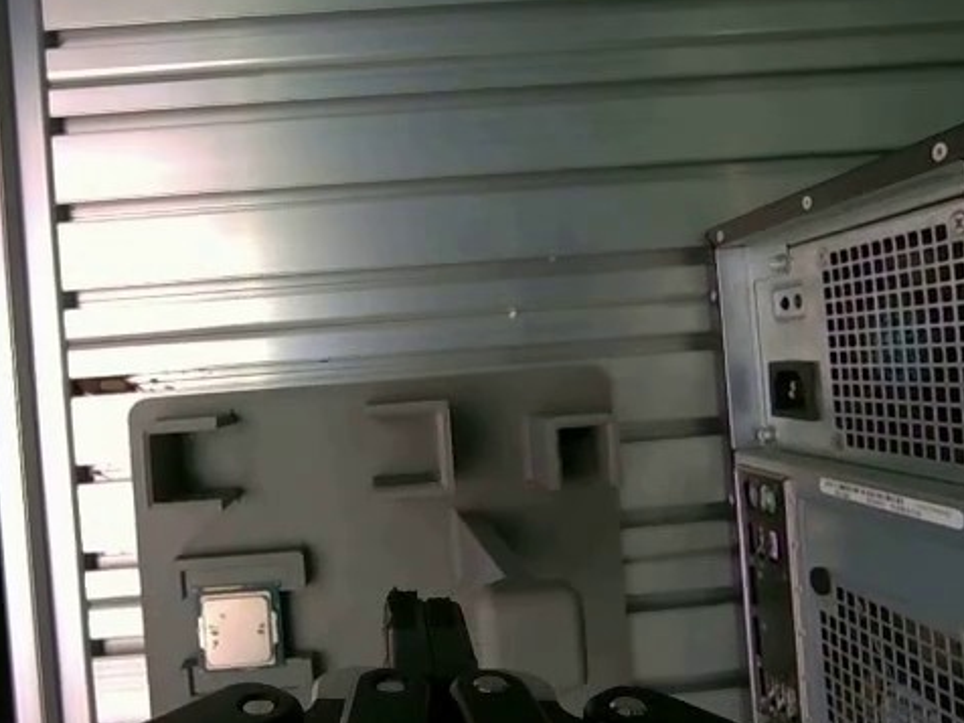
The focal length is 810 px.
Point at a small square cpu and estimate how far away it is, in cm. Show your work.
Pixel: (237, 614)
Opposite edges: (241, 588), (241, 669)
Size in pixels = 669 − 588 = 81 px
Physical size ≈ 3.5 cm
Depth = focal length × physical size / size in pixels = 810 × 3.5 / 81 = 35.0 cm
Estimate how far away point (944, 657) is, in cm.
23.3
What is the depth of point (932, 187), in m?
0.232
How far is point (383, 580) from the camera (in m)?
0.362
